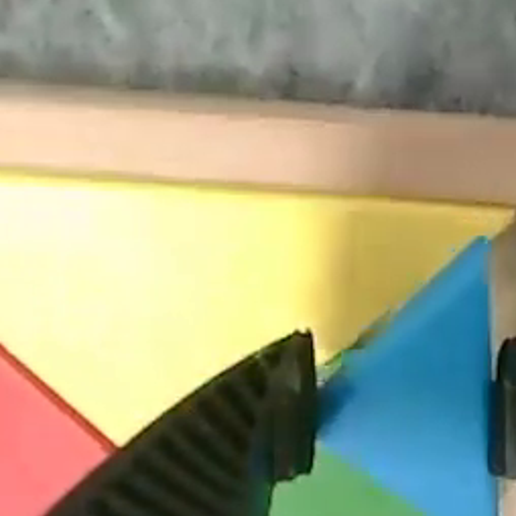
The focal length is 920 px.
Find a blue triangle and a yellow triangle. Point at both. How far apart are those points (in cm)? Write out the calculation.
Blue triangle: at (405, 401), depth ≈ 11.6 cm
Yellow triangle: at (126, 289), depth ≈ 13.2 cm
Difference across the image ≈ 4.1 cm
Depth difference = 13.2 − 11.6 = 1.6 cm
Total distance = √(difference across the image² + depth difference²) = √(4.1² + 1.6²) = 4.4 cm
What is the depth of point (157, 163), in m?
0.125
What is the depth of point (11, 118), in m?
0.123
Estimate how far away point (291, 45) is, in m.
0.128
